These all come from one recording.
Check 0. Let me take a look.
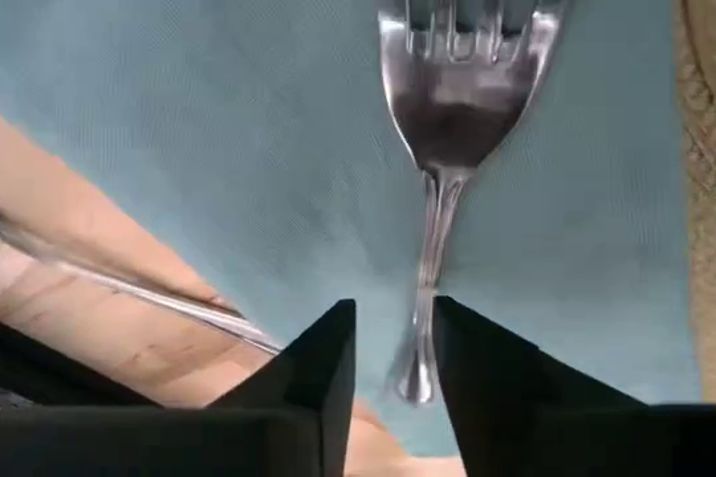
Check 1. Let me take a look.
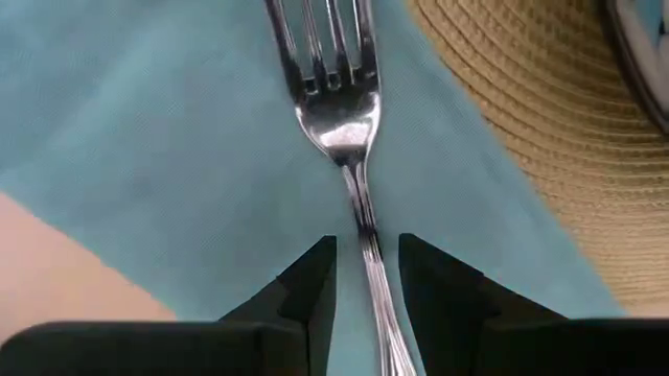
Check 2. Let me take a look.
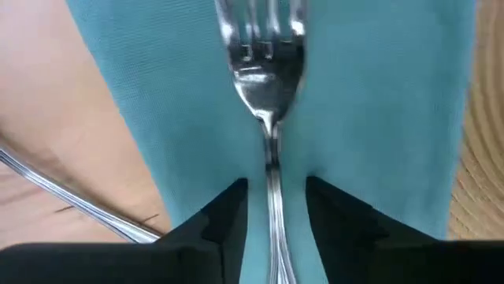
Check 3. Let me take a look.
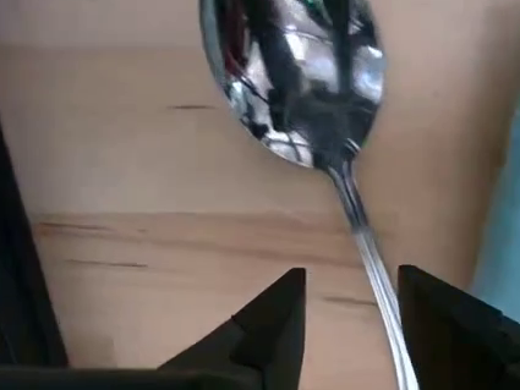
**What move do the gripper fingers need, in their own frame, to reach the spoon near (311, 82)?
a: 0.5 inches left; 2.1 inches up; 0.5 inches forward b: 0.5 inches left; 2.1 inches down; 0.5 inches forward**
a

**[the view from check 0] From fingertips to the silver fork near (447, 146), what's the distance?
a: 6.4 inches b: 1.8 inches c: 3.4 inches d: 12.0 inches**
b

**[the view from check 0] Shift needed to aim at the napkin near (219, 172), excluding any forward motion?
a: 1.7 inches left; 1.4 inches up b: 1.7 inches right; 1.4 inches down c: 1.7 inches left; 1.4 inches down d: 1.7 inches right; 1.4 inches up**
a

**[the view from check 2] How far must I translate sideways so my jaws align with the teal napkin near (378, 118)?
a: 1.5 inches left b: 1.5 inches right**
b

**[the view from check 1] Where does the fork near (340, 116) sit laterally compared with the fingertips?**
0.4 inches left

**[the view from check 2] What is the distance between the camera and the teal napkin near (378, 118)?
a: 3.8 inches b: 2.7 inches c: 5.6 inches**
a

